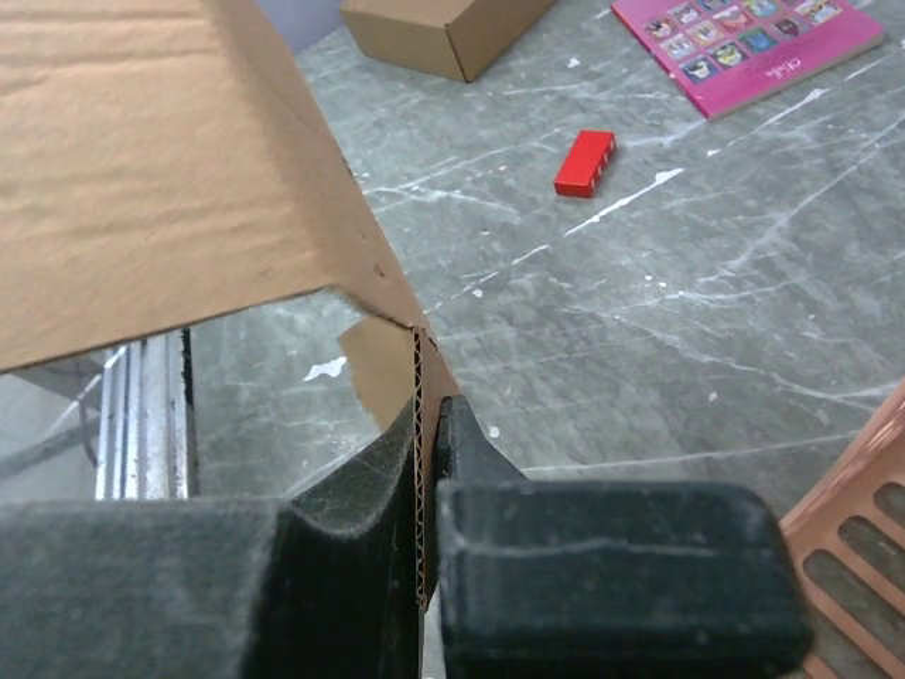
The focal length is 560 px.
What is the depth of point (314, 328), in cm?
45.8
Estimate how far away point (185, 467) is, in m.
0.433
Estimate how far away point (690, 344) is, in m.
0.338
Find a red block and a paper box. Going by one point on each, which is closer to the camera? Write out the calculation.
Red block: at (576, 180), depth ~ 42.1 cm
Paper box: at (450, 38), depth ~ 51.8 cm
Depths: 42.1 < 51.8
Answer: red block
